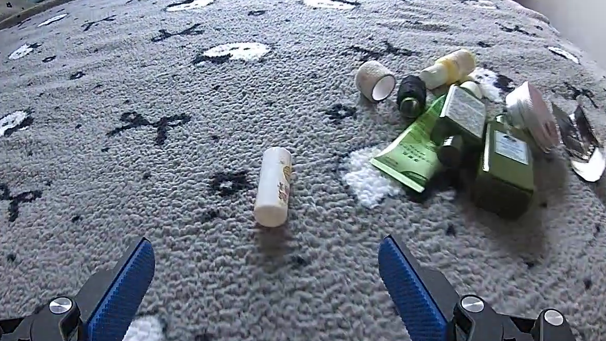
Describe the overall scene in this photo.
A gripper with two blue-padded fingers reaches over a fuzzy grey fabric surface patterned with black and white shapes. A white cylindrical tube lies by itself near the middle. A cluster of small items, including green bottles and a green squeeze tube, sits toward the upper right.
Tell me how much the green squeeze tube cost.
I can't tell what the green squeeze tube cost from a photo.
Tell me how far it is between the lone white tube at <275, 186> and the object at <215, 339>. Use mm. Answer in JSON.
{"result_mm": 95}
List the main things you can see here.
White tube, green bottles, green squeeze tube, bandage-like roll, patterned grey fabric, gripper fingers
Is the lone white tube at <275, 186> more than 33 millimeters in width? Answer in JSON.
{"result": false}
